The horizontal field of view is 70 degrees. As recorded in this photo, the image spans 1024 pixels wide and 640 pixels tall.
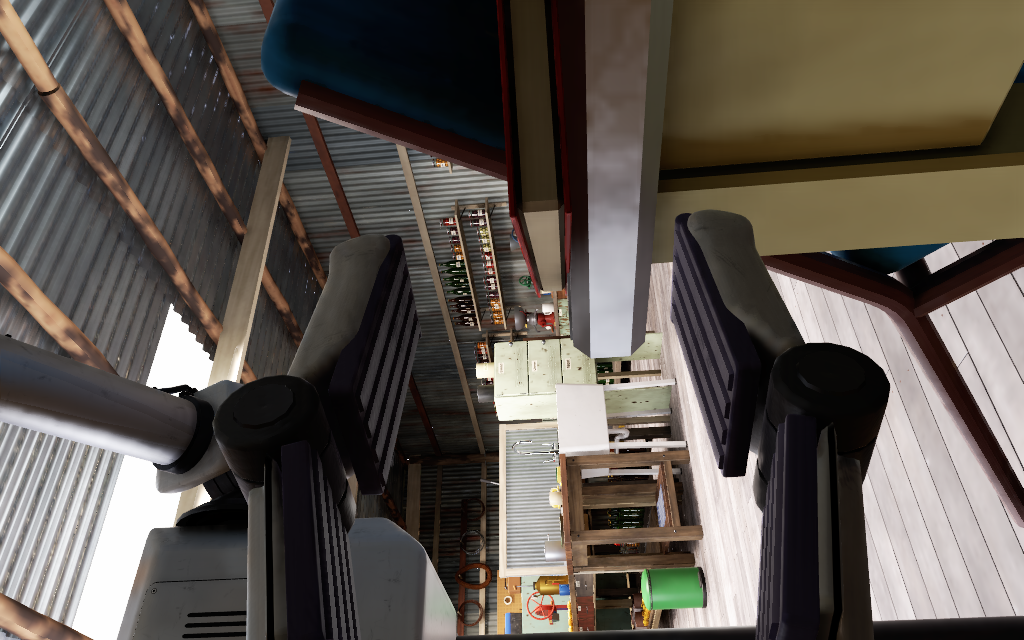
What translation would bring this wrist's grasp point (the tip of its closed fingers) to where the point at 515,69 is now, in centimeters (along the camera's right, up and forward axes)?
(-0.5, 5.7, 3.5)

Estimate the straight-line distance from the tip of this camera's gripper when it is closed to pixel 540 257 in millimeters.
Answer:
100

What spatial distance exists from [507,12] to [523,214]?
48 mm

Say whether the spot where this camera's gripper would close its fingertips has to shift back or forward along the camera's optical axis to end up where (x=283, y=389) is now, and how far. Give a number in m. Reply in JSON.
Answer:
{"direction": "back", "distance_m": 0.031}

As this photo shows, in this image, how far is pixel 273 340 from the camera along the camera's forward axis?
669.2cm

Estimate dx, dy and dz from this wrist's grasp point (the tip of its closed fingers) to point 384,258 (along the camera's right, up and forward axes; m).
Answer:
(-0.029, 0.010, -0.002)

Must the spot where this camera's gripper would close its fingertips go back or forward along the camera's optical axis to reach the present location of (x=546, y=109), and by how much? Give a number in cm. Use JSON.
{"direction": "forward", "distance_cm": 3.4}

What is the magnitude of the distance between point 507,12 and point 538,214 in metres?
0.048

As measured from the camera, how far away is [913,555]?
1.727 m

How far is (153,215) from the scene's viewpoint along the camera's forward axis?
15.673 feet

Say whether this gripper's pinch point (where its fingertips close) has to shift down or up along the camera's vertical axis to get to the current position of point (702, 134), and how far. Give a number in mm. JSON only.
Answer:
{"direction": "up", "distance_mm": 59}

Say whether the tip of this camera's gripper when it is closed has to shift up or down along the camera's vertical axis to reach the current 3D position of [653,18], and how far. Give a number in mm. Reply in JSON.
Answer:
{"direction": "up", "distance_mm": 71}

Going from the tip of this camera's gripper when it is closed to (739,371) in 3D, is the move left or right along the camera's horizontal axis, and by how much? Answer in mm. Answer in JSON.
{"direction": "right", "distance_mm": 26}

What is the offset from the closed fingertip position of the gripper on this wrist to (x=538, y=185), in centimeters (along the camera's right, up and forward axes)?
(0.1, 3.0, 3.3)

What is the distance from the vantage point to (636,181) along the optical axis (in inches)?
8.46

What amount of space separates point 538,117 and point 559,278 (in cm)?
12.0

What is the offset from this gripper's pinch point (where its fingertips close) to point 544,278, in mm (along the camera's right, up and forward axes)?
(7, 15, 147)

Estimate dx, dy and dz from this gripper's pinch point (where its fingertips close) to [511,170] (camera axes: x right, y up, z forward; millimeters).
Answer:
(-6, 33, 30)

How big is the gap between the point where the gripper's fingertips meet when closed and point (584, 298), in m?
0.125

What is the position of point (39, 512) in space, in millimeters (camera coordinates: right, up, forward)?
(-2250, -917, 3513)
